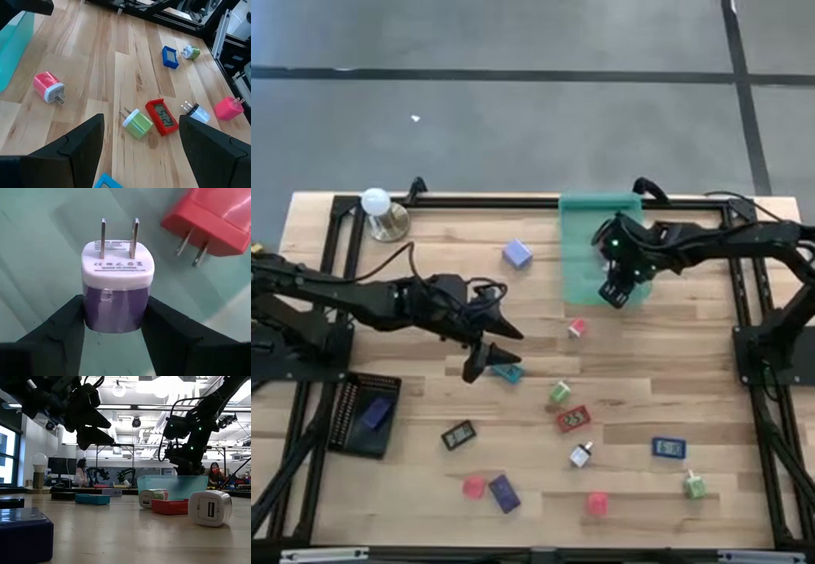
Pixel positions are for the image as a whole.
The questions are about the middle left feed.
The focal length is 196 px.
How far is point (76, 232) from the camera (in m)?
0.13
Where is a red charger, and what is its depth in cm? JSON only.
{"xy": [222, 204], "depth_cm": 10.7}
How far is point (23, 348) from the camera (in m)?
0.04
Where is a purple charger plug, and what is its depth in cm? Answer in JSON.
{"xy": [115, 289], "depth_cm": 7.4}
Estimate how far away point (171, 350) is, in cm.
6.9
